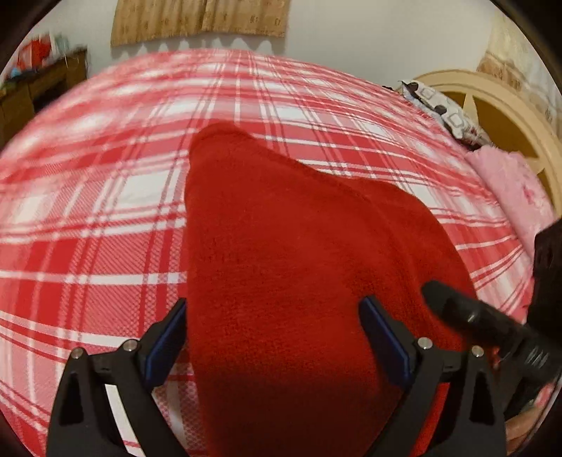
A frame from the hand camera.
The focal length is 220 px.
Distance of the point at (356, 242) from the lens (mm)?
About 144 mm from the camera.

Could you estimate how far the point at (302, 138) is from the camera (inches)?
Roughly 10.5 in from the viewpoint.

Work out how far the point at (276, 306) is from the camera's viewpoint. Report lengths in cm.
It's 10.3 cm away.

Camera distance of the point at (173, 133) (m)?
0.228 m.

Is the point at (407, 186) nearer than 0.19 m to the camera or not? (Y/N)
N.

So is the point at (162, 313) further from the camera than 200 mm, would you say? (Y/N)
N.

